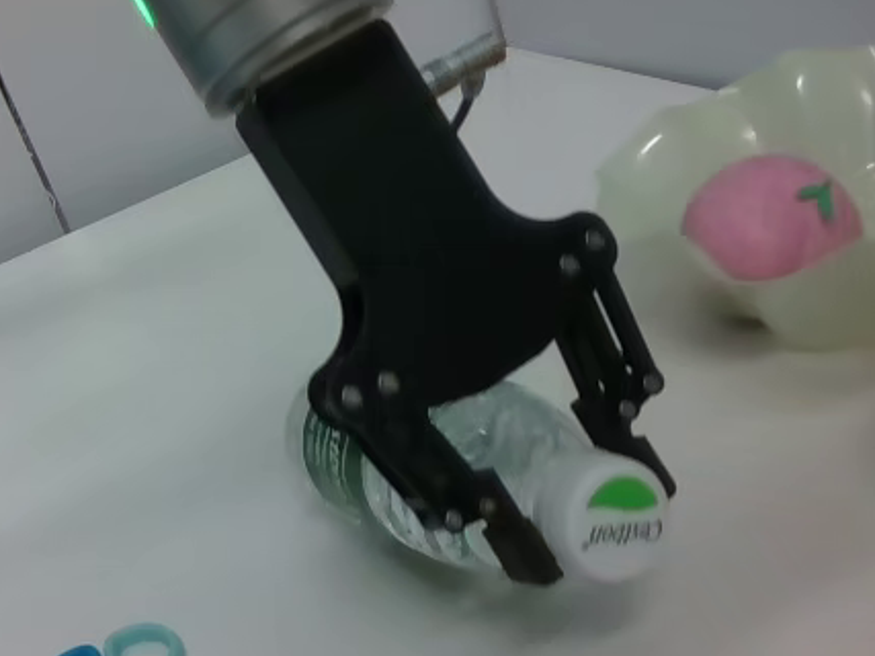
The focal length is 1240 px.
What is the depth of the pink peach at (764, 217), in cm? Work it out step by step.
True size ≈ 5.6 cm
Opposite edges: (703, 251), (835, 180)
Size in pixels = √((835 - 703)² + (251 - 180)²) = 150 px
Distance = focal length · true size / size in pixels = 1240 · 5.6 / 150 = 46.3 cm
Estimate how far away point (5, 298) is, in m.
0.805
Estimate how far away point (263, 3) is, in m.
0.291
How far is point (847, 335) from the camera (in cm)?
46.4
